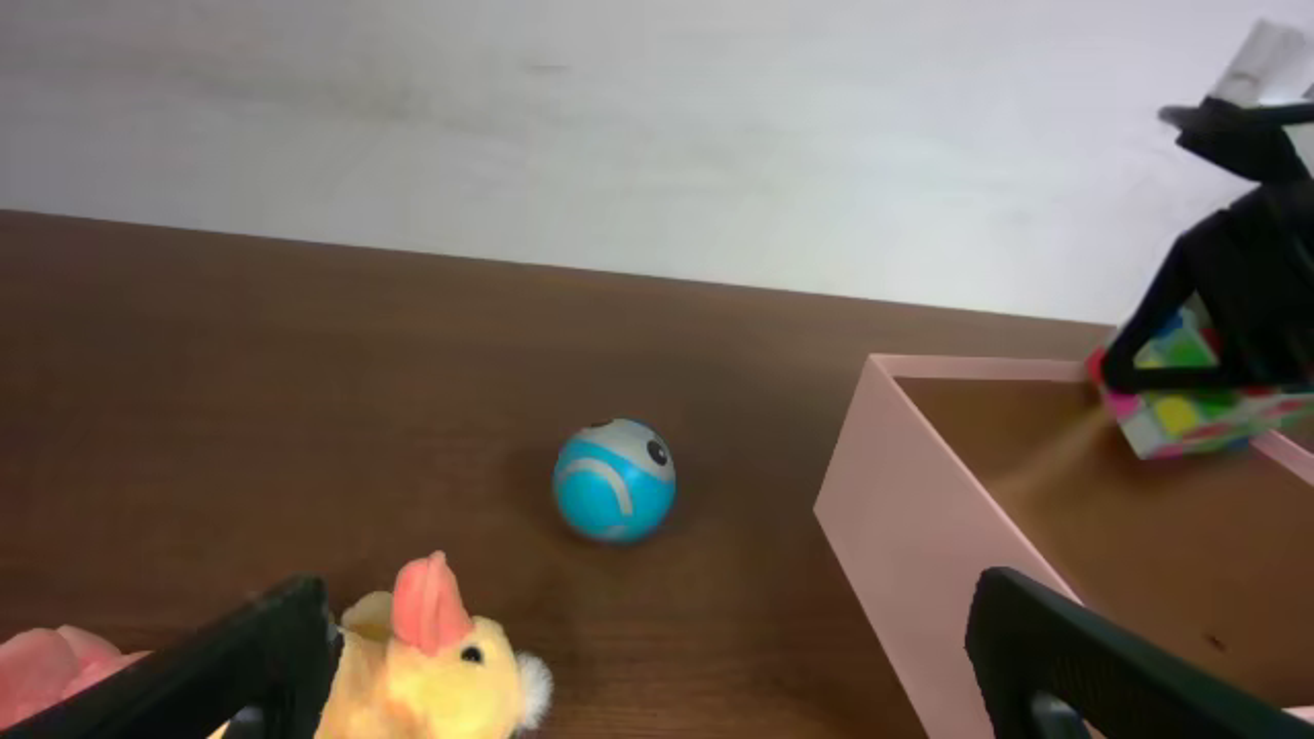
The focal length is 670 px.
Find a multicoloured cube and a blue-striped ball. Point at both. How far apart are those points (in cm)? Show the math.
Multicoloured cube: at (1183, 421), depth ≈ 28.6 cm
Blue-striped ball: at (612, 479), depth ≈ 29.7 cm
Gap in the image plane ≈ 25.0 cm
Depth gap = 29.7 − 28.6 = 1.1 cm
Straight-line distance = √(gap in the image plane² + depth gap²) = √(25.0² + 1.1²) = 25.0 cm
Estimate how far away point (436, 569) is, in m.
0.22
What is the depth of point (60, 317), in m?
0.43
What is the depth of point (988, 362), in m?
0.33
